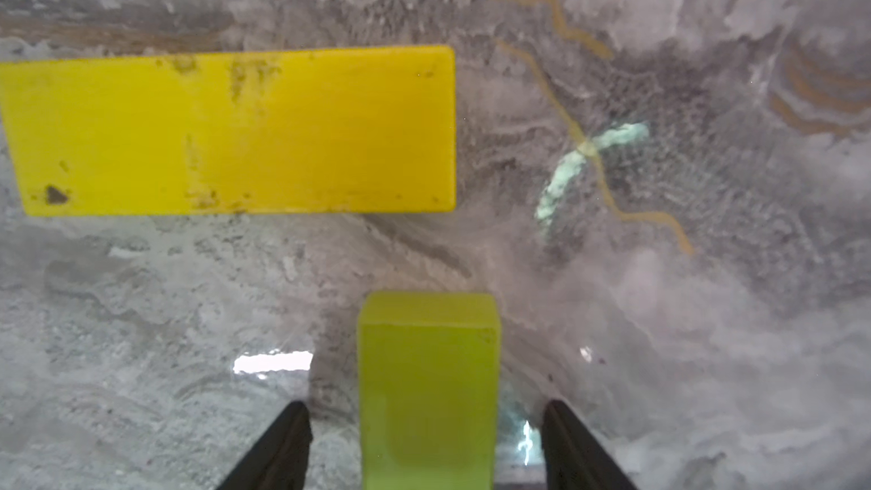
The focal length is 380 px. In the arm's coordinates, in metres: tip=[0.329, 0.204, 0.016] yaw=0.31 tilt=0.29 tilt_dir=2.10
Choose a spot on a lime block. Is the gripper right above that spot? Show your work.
Lime block: at (428, 356)
Spot straight below the gripper: (424, 424)
Offset right in the picture ~ 0.001 m
Offset up in the picture ~ 0.024 m
Picture right, in the arm's axes = (cos(yaw), sin(yaw)) = (cos(0.31), sin(0.31)) = (0.952, 0.305)
Picture up, in the arm's axes = (-sin(yaw), cos(yaw)) = (-0.305, 0.952)
Move = offset right * picture right + offset up * picture up = 0.001 * (0.952, 0.305) + 0.024 * (-0.305, 0.952) = (-0.006, 0.023) m
Target = tip + move = (0.329, 0.204) + (-0.006, 0.023) = (0.323, 0.227) m
Distance to move = sqrt((-0.006)**2 + 0.023**2) = 0.024 m
Lined up (within 0.02 m)? 0.024 >= 0.02, so no
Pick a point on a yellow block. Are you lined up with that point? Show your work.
Yellow block: at (229, 129)
Spot straight below the gripper: (424, 424)
Offset right in the picture ~ -0.037 m
Offset up in the picture ~ 0.066 m
Picture right, in the arm's axes = (cos(yaw), sin(yaw)) = (cos(0.31), sin(0.31)) = (0.952, 0.305)
Picture up, in the arm's axes = (-sin(yaw), cos(yaw)) = (-0.305, 0.952)
Move = offset right * picture right + offset up * picture up = -0.037 * (0.952, 0.305) + 0.066 * (-0.305, 0.952) = (-0.055, 0.052) m
Target = tip + move = (0.329, 0.204) + (-0.055, 0.052) = (0.274, 0.256) m
Distance to move = sqrt((-0.055)**2 + 0.052**2) = 0.076 m
Lined up (within 0.02 m)? 0.076 >= 0.02, so no
